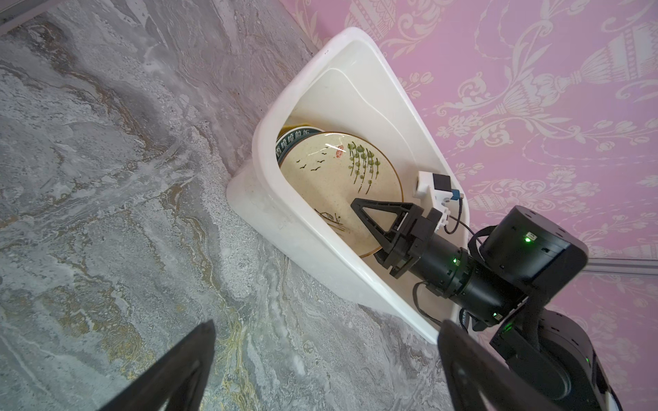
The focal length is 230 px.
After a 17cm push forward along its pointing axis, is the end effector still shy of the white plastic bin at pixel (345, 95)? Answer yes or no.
Yes
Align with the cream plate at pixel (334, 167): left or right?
Right
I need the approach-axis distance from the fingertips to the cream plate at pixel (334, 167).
29.0cm
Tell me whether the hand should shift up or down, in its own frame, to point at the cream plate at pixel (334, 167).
Down
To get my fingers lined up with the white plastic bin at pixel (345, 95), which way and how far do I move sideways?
Right: 3.3cm
